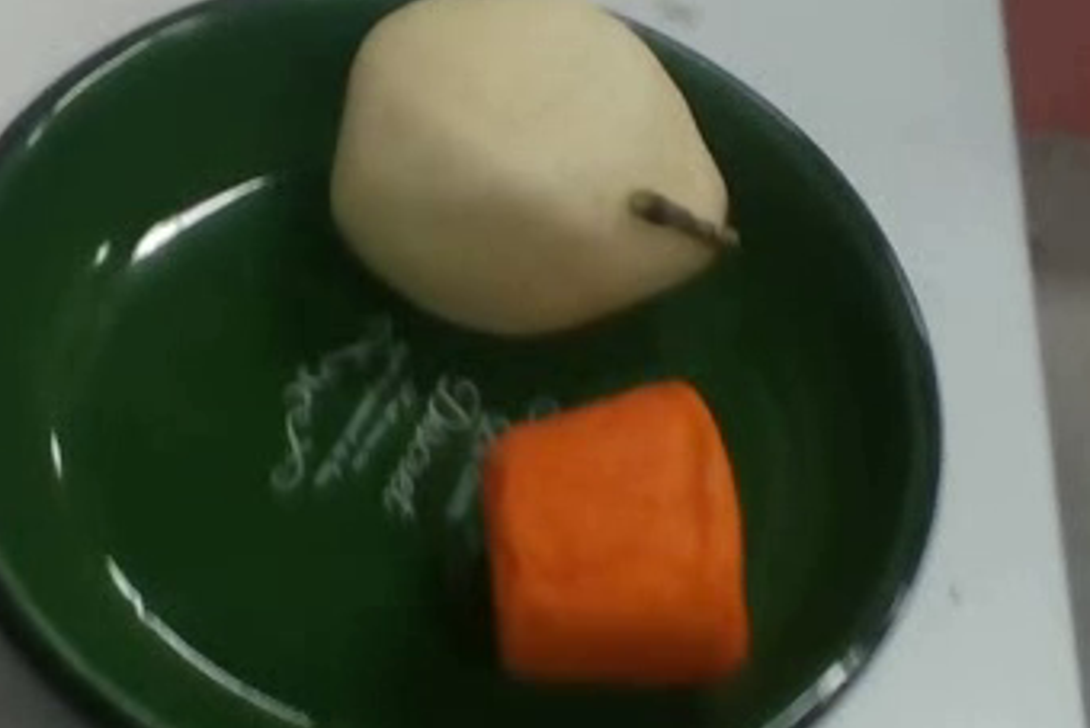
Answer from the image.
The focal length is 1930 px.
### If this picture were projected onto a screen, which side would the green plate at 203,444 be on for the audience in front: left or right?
left

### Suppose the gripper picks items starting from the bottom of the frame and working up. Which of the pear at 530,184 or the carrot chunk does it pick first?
the carrot chunk

